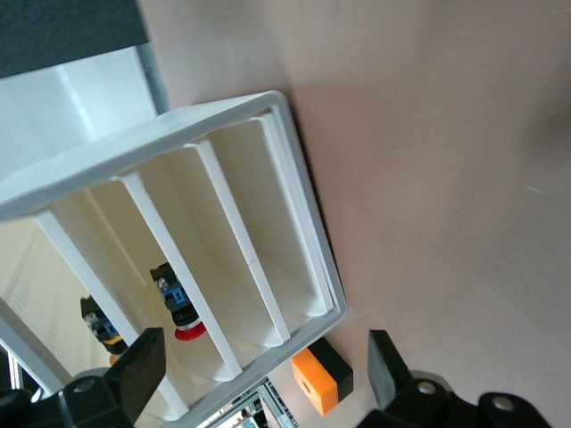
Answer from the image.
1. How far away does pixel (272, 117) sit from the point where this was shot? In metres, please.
0.322 m
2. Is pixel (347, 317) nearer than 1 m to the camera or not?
yes
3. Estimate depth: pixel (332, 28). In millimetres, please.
242 mm
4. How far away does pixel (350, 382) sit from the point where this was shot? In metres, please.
0.521 m
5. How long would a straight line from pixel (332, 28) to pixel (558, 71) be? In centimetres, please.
14.7 cm
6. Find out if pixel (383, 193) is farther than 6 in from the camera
yes
